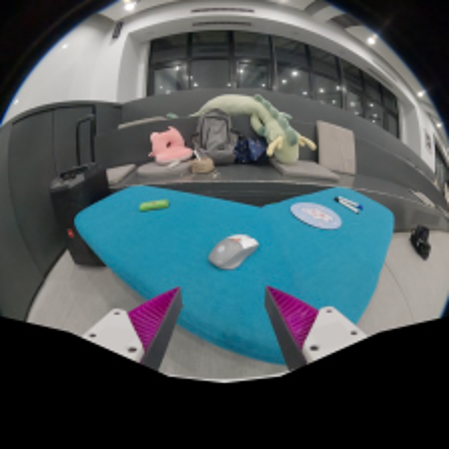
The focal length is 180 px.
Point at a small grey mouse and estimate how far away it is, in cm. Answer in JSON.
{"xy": [231, 251], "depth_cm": 37.2}
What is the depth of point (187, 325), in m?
0.273
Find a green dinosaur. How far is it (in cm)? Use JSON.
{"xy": [283, 143], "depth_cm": 106.6}
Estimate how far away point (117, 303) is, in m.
0.672
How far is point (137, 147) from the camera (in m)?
1.298
